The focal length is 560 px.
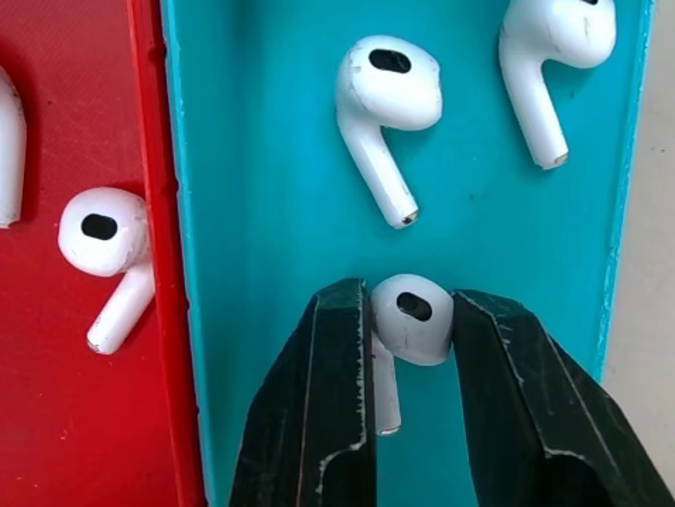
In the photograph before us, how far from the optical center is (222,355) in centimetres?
8.8

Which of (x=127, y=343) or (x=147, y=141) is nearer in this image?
(x=147, y=141)

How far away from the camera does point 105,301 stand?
0.365ft

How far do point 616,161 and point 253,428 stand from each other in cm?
7.8

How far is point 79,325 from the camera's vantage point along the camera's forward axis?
0.113 m

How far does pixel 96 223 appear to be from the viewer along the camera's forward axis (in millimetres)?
97

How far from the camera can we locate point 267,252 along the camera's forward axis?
102mm

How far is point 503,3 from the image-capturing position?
9.4cm

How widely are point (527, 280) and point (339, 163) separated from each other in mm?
42

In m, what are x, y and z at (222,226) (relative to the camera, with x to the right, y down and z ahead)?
(-0.018, -0.004, 0.087)

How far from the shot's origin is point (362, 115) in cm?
9.2

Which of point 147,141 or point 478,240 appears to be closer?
point 147,141

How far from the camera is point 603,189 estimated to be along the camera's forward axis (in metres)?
0.100

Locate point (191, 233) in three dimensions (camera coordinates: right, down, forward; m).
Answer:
(-0.020, -0.003, 0.076)

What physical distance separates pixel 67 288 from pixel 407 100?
0.074m

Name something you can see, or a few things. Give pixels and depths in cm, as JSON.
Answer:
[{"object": "red tray", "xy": [40, 398], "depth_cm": 11.8}, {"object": "teal tray", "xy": [266, 143], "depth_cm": 9.7}]

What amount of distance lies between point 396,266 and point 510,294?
0.075 feet

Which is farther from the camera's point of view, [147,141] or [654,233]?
[654,233]
